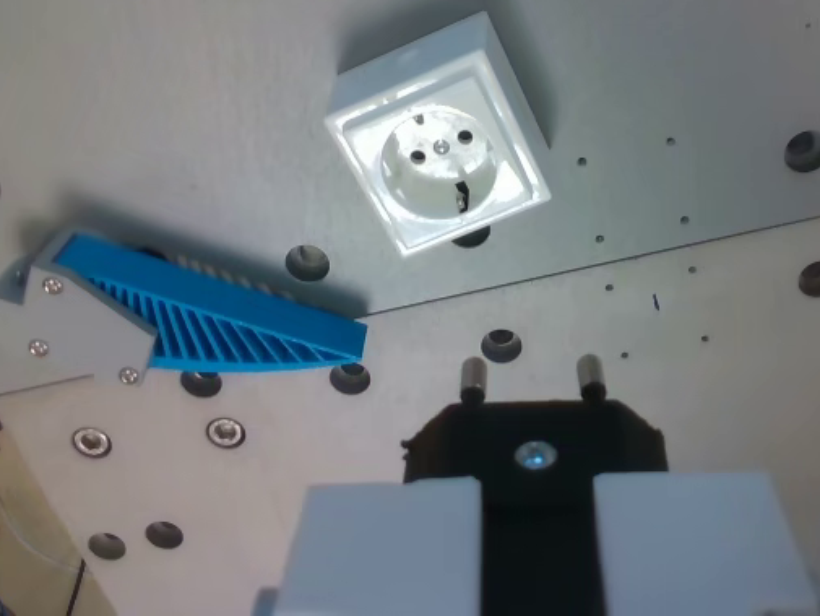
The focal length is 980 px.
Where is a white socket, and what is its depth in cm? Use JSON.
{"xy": [432, 124], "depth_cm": 33.3}
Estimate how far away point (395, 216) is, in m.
0.338
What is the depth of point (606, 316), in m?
0.418
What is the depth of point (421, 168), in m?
0.346
